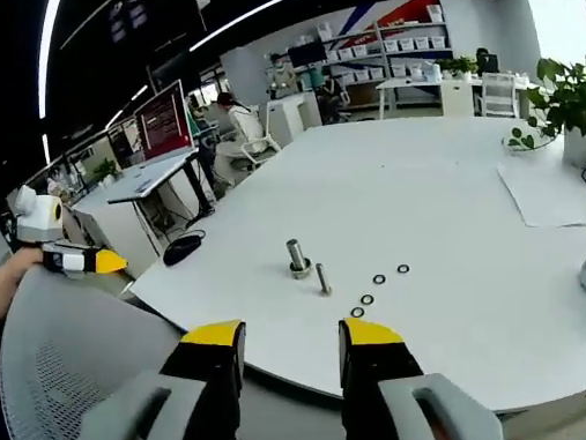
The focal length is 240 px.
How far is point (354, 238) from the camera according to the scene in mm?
449

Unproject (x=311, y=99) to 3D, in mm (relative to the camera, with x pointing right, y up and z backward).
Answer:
(374, 2281, -4245)

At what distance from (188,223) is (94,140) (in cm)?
560.0

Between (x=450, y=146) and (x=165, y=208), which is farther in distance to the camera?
(x=165, y=208)

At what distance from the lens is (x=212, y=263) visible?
50.5cm

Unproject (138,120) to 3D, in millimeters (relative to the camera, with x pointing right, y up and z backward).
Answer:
(-657, 425, -827)

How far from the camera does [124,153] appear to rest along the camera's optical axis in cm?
409.2

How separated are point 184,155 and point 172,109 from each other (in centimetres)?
18.0

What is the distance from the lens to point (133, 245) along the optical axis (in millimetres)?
1966

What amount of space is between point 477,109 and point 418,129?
8.946 ft

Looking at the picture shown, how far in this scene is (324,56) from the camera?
355.8 cm

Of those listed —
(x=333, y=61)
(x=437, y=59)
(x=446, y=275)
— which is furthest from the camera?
(x=333, y=61)

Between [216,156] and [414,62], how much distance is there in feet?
15.971

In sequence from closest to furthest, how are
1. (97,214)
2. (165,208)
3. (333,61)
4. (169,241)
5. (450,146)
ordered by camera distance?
(450,146) → (97,214) → (169,241) → (165,208) → (333,61)

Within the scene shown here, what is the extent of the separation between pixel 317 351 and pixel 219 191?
279.9 centimetres

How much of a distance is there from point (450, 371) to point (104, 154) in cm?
580.7

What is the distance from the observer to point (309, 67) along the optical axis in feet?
12.556

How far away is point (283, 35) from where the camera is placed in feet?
15.819

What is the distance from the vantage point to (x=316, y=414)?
0.215 m

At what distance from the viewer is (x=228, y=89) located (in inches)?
196.99

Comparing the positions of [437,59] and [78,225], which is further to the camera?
[437,59]

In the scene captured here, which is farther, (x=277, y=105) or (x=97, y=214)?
(x=277, y=105)

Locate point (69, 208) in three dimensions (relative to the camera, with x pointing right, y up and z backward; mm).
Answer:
(-3641, 169, -2750)
